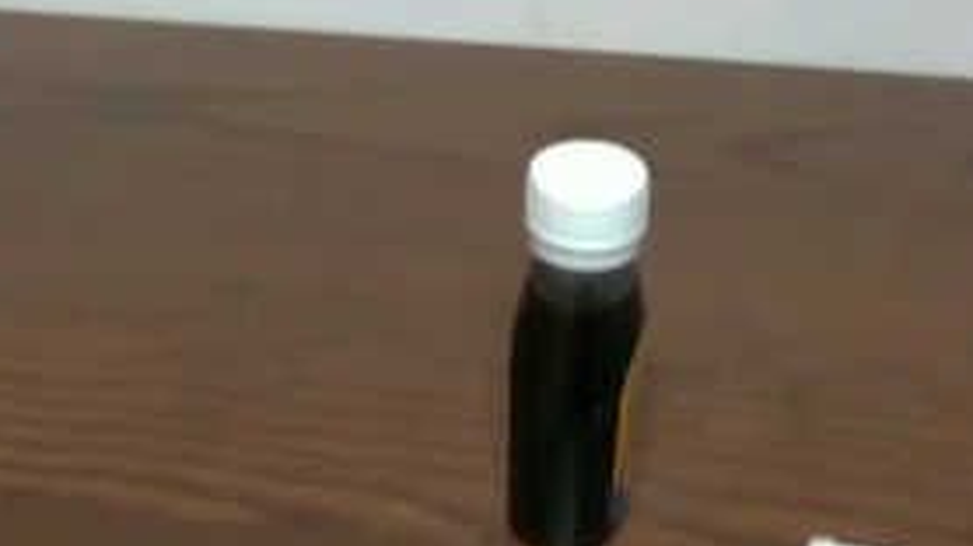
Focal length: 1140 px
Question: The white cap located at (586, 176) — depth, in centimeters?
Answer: About 27.2 cm.

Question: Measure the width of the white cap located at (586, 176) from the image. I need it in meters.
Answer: About 0.028 m.

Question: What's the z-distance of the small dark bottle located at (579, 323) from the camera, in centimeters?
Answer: About 28.1 cm.

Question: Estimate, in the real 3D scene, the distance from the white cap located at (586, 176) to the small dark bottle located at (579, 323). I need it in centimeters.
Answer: About 3.7 cm.

